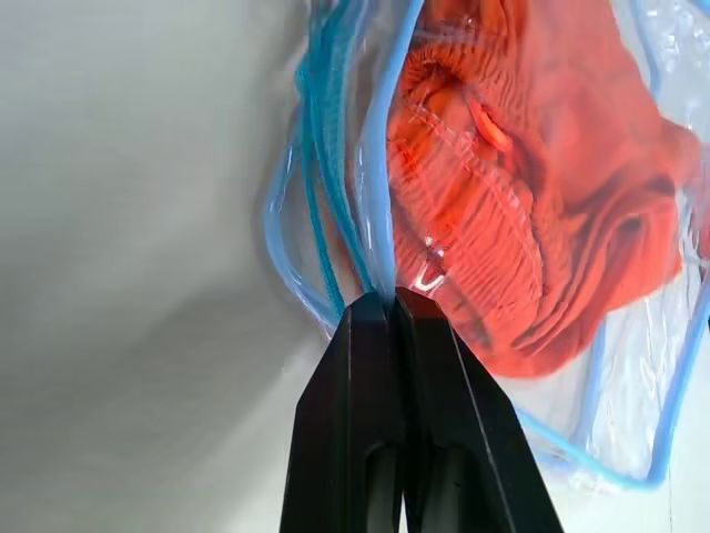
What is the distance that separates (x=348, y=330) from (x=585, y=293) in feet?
0.404

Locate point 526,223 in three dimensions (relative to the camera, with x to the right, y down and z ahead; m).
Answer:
(0.057, -0.014, 0.142)

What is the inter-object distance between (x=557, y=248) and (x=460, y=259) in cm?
4.6

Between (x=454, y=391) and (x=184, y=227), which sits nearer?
(x=454, y=391)

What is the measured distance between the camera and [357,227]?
9.4 cm

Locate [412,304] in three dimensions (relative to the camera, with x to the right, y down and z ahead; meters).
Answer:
(0.012, 0.007, 0.082)

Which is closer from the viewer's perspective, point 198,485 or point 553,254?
point 198,485

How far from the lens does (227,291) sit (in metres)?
0.116

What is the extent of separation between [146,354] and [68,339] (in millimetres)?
17

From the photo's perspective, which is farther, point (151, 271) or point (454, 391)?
point (151, 271)

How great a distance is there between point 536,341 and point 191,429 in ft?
0.366

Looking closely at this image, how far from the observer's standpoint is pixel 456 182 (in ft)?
0.415

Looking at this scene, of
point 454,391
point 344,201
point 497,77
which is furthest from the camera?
point 497,77

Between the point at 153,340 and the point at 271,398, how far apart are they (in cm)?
3.4

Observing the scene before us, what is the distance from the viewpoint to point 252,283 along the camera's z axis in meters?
0.118

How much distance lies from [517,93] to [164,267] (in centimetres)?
12.0

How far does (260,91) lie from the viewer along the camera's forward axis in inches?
4.99

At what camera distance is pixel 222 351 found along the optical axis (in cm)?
11.4

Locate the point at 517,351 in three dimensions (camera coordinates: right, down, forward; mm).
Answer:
(56, 28, 145)

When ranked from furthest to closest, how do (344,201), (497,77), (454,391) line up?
(497,77)
(344,201)
(454,391)

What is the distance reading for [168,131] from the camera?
11.4 centimetres

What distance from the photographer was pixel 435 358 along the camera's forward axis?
0.226 ft

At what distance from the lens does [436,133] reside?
122 mm
